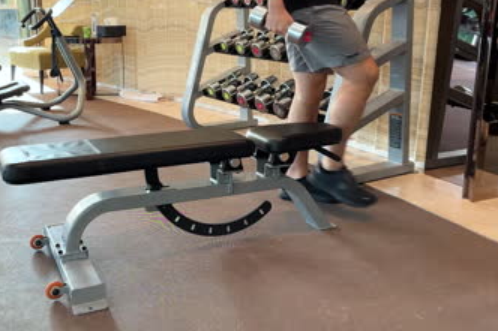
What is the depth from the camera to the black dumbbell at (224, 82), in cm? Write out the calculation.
Edges: (203, 95), (243, 73)
Real span across the view ≈ 28.2 cm
Span in pixels = sqrt((243 - 203)^2 + (95 - 73)^2) = 46 px
Focal length ≈ 560 px
Depth = focal length * real span / span in pixels = 560 * 28.2 / 46 = 343.3 cm
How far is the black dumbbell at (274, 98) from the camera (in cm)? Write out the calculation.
Edges: (254, 98), (291, 98)
Real span across the view ≈ 20.5 cm
Span in pixels = 291 - 254 = 37 px
Depth = focal length * real span / span in pixels = 560 * 20.5 / 37 = 310.3 cm
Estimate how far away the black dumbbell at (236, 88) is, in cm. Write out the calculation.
Edges: (223, 100), (255, 73)
Real span across the view ≈ 25.4 cm
Span in pixels = sqrt((255 - 223)^2 + (100 - 73)^2) = 42 px
Depth = focal length * real span / span in pixels = 560 * 25.4 / 42 = 338.7 cm
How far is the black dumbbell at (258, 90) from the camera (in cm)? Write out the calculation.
Edges: (236, 101), (277, 82)
Real span across the view ≈ 26.2 cm
Span in pixels = sqrt((277 - 236)^2 + (101 - 82)^2) = 45 px
Depth = focal length * real span / span in pixels = 560 * 26.2 / 45 = 326.0 cm
